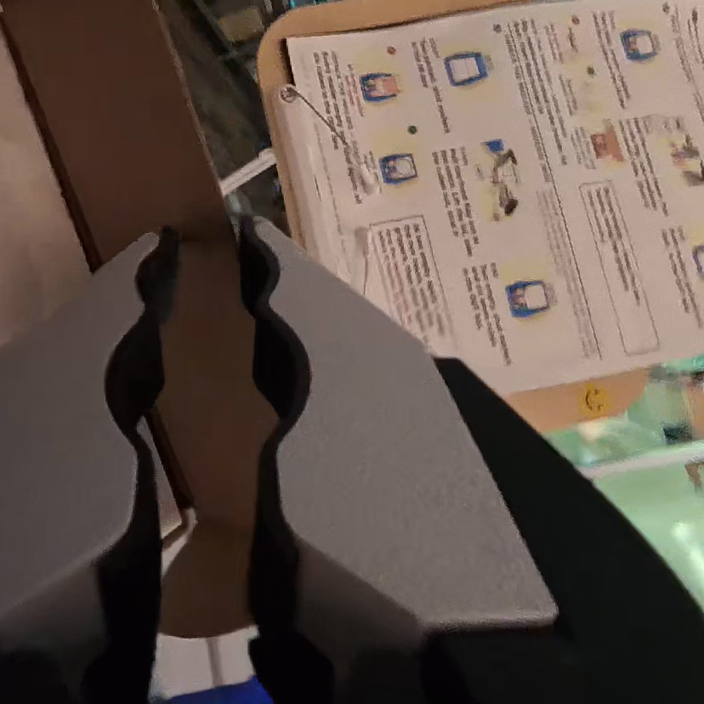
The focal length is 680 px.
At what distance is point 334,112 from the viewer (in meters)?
0.493

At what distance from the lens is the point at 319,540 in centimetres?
7.4

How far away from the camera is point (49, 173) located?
6.01 inches

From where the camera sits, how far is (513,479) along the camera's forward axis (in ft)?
0.277

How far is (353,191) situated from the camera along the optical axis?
494 mm

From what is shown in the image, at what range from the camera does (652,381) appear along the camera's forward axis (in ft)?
14.465

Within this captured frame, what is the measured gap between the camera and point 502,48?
0.530 metres

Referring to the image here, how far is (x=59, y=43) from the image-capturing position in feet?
0.454

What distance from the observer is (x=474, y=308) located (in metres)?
0.511
